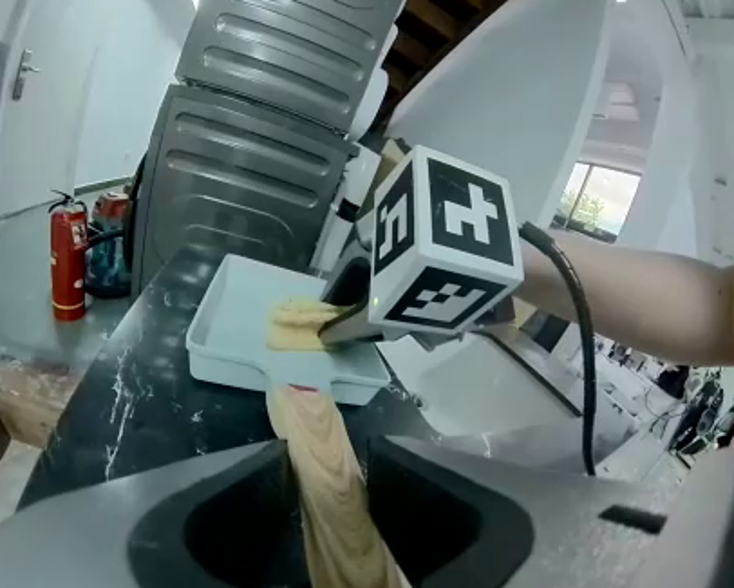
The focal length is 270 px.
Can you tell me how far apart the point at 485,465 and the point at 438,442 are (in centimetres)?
18.0

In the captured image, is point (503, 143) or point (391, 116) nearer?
point (503, 143)

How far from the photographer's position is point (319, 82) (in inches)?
23.53

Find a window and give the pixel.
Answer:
(588, 199)

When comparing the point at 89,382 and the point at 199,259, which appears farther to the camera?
the point at 199,259

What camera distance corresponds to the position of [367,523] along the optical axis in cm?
8.6

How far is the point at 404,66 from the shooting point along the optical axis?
5.725 feet

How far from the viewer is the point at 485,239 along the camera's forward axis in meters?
0.13

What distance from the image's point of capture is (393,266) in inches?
5.64

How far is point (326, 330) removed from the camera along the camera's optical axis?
0.26 m

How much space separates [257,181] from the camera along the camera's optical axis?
2.158 feet

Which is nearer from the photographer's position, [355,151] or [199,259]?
[199,259]

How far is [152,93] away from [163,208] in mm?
3523

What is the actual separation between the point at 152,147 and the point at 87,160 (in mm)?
2654

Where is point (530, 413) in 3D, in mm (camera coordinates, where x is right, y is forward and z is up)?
(272, 401, -189)

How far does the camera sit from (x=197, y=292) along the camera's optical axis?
280 mm

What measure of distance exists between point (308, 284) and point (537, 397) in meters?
0.48

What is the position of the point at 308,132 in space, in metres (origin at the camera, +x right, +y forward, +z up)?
(-0.142, 0.648, 0.424)
